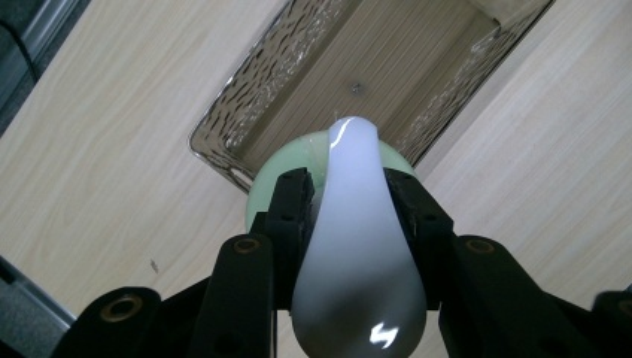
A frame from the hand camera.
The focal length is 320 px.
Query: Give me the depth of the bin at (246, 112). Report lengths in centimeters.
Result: 32.7 cm
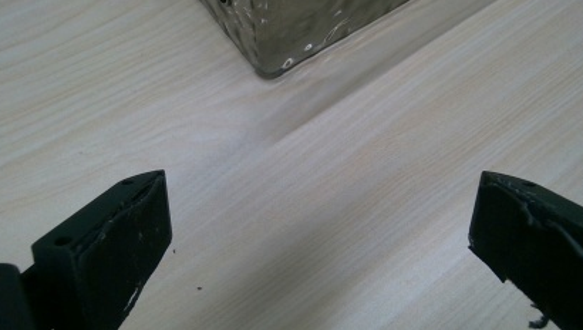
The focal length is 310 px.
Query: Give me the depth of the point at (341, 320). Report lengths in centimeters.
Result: 15.0 cm
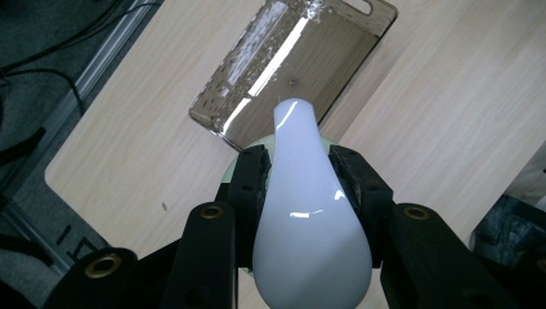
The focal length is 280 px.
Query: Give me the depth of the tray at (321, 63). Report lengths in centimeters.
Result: 43.1 cm
